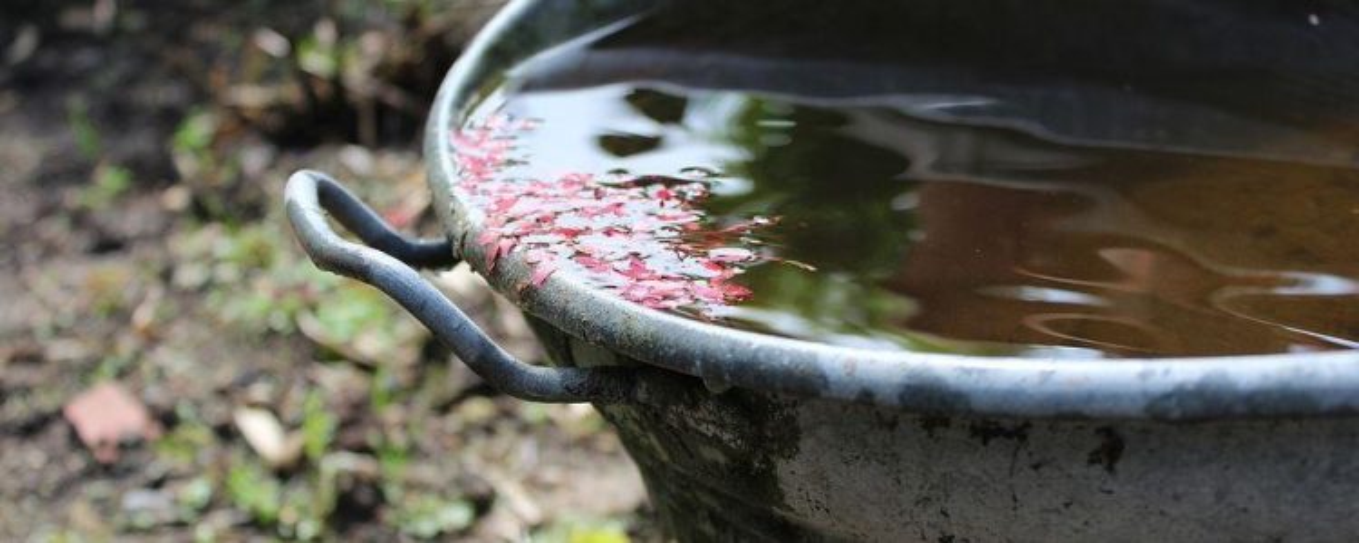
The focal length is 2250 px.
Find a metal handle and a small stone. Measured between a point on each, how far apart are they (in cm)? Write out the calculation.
Metal handle: at (424, 297), depth ≈ 64.6 cm
Small stone: at (109, 420), depth ≈ 102.1 cm
Difference across the image ≈ 19.5 cm
Depth difference = 102.1 - 64.6 = 37.5 cm
Total distance = √(difference across the image² + depth difference²) = √(19.5² + 37.5²) = 42.3 cm
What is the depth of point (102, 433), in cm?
101.2
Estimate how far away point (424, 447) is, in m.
0.998
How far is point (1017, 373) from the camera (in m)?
0.558
